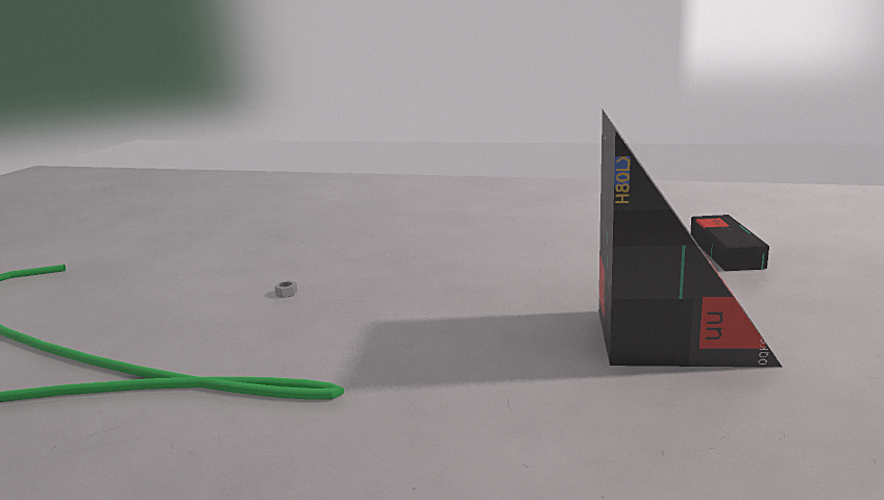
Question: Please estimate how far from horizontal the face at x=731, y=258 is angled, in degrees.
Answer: 90

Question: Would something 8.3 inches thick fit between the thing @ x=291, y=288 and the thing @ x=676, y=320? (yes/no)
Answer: no

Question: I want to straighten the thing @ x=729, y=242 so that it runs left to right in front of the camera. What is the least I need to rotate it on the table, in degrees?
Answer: 89

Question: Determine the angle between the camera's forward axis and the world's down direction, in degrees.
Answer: 71

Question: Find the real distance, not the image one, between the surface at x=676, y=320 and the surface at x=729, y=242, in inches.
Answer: 4.5

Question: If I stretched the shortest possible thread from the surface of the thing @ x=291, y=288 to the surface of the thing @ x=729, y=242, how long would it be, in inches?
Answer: 8.4

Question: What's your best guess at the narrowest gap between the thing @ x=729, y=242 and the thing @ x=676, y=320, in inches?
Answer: 1.8

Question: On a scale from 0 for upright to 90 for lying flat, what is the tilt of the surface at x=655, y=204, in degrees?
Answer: 0

